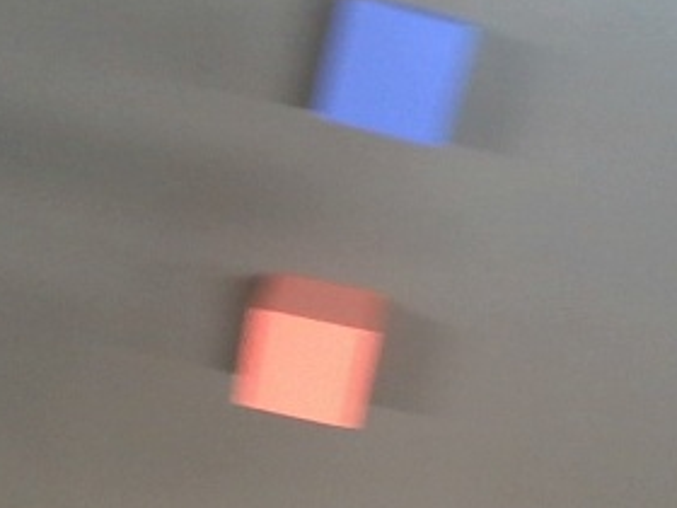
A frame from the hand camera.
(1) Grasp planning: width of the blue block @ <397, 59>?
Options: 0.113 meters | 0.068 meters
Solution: 0.068 meters
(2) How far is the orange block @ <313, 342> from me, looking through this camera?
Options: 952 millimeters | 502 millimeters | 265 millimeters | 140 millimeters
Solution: 502 millimeters
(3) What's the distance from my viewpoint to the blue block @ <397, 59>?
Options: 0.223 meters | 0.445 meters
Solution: 0.445 meters
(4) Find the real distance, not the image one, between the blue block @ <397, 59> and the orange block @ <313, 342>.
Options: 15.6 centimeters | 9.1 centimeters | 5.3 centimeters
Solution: 15.6 centimeters
